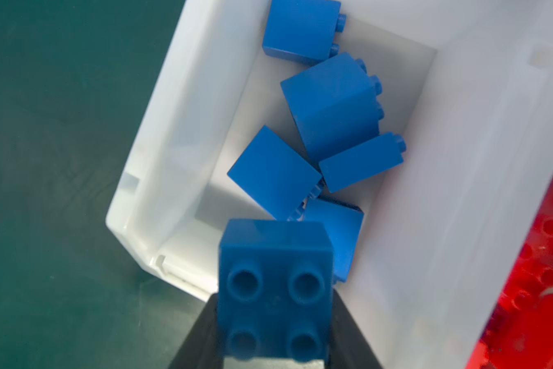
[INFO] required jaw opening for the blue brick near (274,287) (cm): 3.0
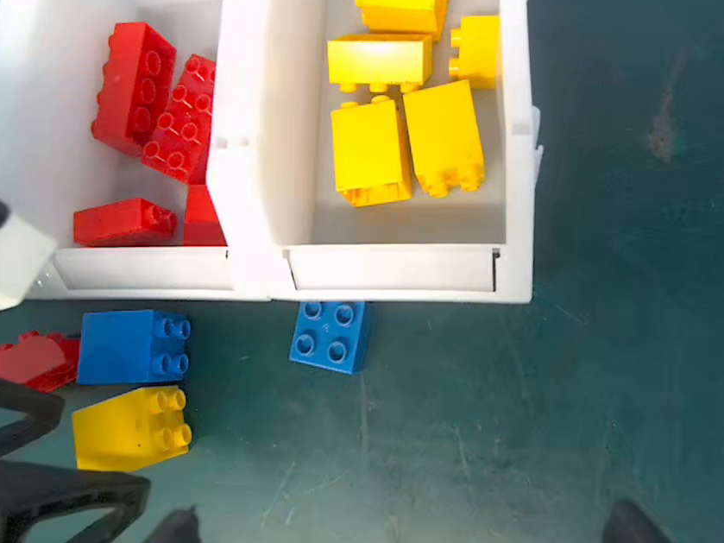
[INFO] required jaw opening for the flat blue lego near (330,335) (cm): 3.4
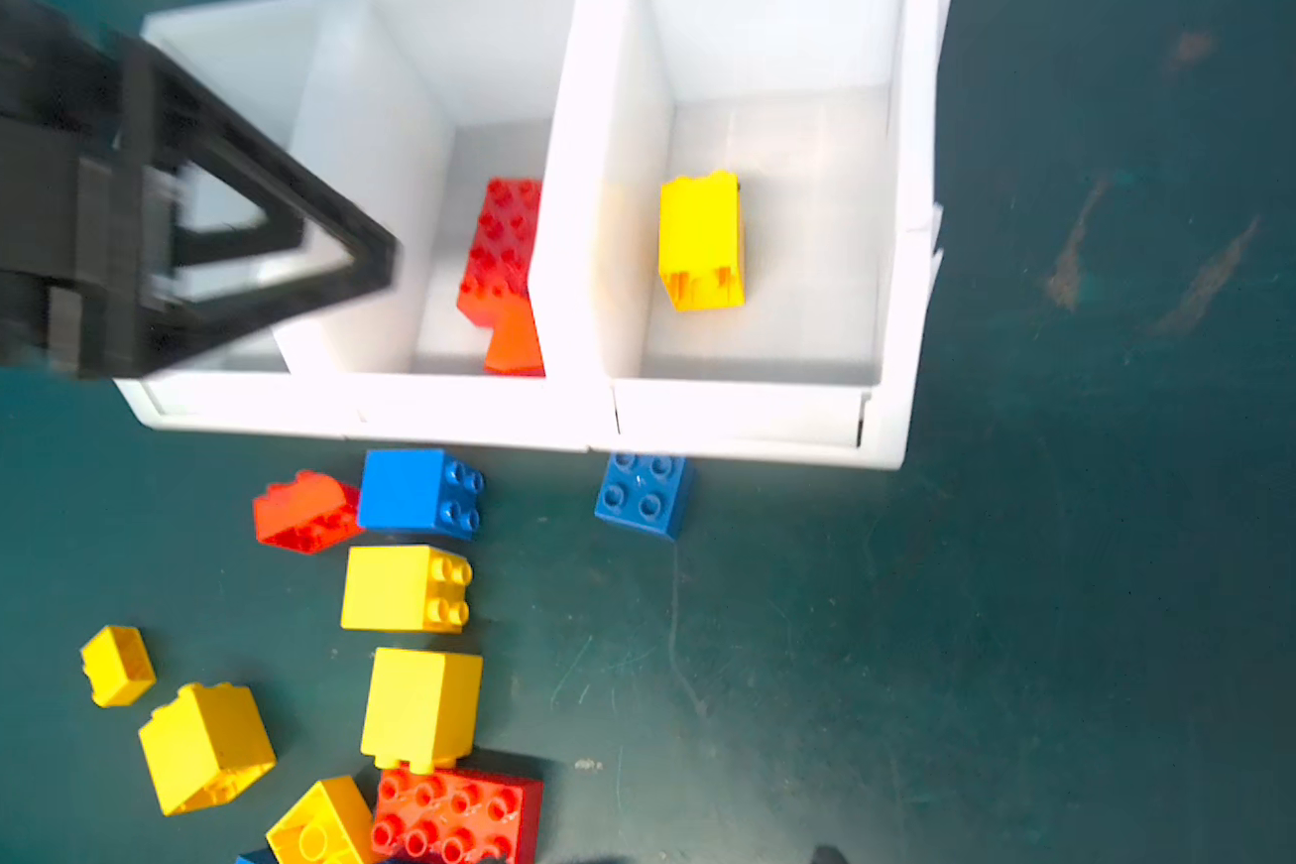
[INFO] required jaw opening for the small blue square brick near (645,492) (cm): 3.5
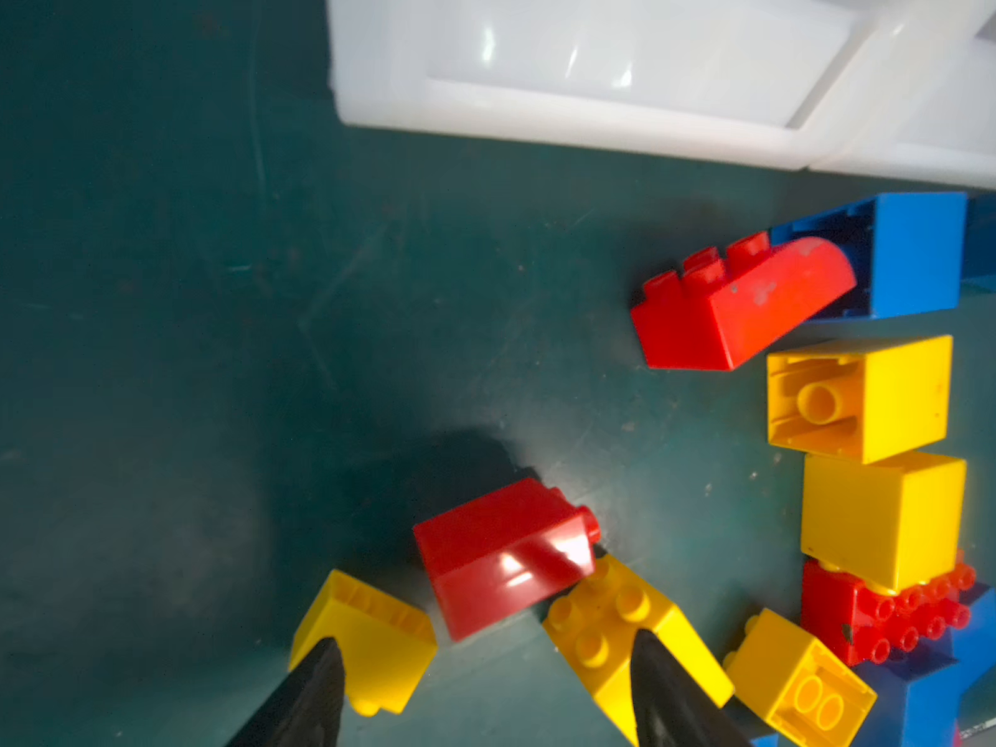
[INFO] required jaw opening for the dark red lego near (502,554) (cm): 2.9
